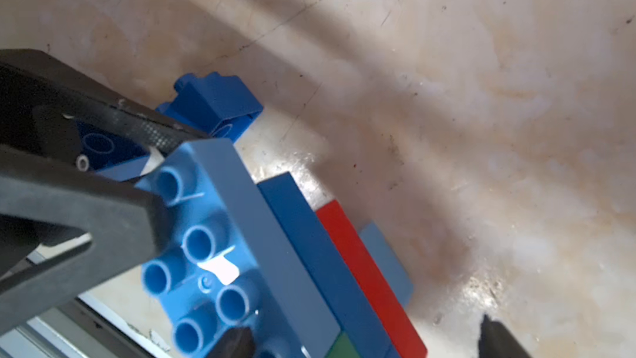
Is a 3 centimeters forward movement of the gripper going to undershoot the light blue brick at 225,227 with the fingertips? Reply YES or NO.
Answer: NO.
Based on this camera view, which vertical direction (up or down) moves the gripper away from the light blue brick at 225,227?
Answer: Down.
Would you say the claw sits to the left of the light blue brick at 225,227? Reply YES or NO.
Answer: NO.
